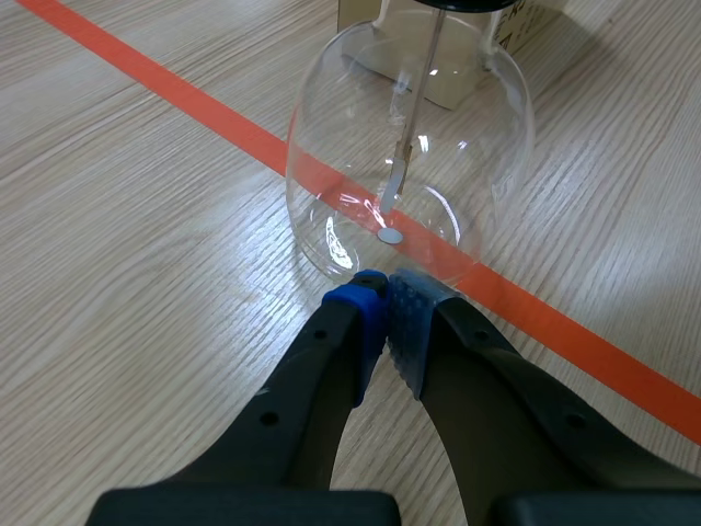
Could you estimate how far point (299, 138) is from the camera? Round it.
The depth is 6 inches.
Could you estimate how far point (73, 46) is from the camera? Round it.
The depth is 11 inches.
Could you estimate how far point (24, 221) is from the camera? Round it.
The depth is 8 inches.
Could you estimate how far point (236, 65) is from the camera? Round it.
The depth is 11 inches.
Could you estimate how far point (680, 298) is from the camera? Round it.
The depth is 8 inches.
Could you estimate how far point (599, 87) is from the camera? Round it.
The depth is 12 inches.
